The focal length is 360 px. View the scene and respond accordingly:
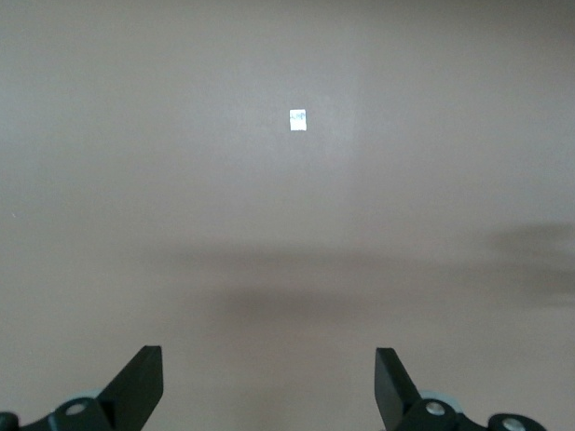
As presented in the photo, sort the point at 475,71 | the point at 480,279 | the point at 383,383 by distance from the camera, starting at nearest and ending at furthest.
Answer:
the point at 383,383 → the point at 475,71 → the point at 480,279

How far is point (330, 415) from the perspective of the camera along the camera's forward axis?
24.20 inches

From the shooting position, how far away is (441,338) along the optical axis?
595mm

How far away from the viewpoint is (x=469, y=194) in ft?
1.854

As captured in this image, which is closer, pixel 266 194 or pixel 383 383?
pixel 383 383

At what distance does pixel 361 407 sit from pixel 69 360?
0.501 m

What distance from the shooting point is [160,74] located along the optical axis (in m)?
0.546

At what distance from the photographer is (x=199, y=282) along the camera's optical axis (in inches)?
23.10

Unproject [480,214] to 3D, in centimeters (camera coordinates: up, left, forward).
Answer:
(0.2, -30.8, 56.9)

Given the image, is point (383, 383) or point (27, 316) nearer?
point (383, 383)

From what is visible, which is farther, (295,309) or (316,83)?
(295,309)

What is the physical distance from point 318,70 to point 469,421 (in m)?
0.521

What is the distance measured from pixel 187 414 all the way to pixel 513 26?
0.813m

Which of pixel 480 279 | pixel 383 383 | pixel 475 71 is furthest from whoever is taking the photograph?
pixel 480 279

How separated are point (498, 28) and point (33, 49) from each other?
0.697 m

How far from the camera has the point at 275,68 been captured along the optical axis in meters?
0.544

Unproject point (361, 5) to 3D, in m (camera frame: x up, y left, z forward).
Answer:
(0.312, -0.109, 0.531)

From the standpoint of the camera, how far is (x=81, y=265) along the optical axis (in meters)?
0.585

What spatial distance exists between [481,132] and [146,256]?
0.562 m

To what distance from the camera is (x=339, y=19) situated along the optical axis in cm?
53.4

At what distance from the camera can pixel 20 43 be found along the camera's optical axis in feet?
1.780

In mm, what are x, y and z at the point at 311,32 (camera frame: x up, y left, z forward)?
(274, -36, 537)

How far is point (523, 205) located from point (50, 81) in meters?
0.759
